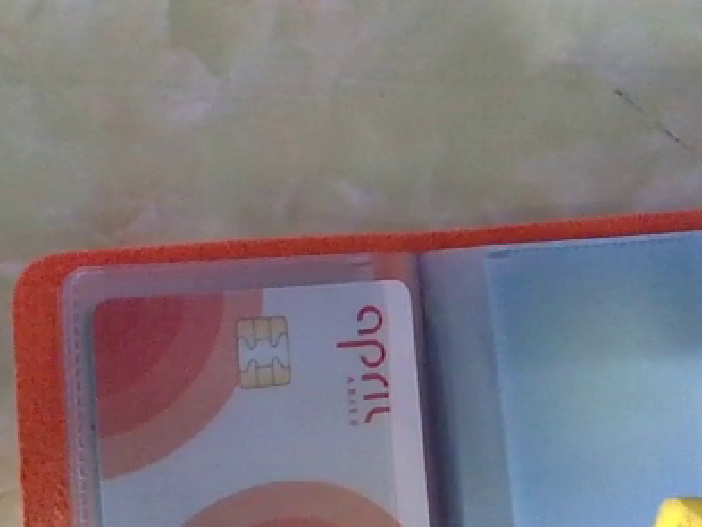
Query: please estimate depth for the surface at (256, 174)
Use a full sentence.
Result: The range from the camera to the surface at (256, 174) is 13.4 centimetres.
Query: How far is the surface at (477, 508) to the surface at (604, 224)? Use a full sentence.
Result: The vector from the surface at (477, 508) to the surface at (604, 224) has a length of 5.8 centimetres.
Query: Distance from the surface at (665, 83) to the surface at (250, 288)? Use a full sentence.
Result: From the surface at (250, 288) to the surface at (665, 83) it is 10.6 centimetres.
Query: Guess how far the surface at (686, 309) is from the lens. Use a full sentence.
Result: Along the camera's viewing axis, the surface at (686, 309) is 13.4 centimetres out.
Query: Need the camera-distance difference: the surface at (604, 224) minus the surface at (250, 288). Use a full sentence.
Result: With the surface at (250, 288) set to zero depth, the surface at (604, 224) sits at 2.4 centimetres.
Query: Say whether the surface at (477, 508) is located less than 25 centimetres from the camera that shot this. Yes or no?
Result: Yes
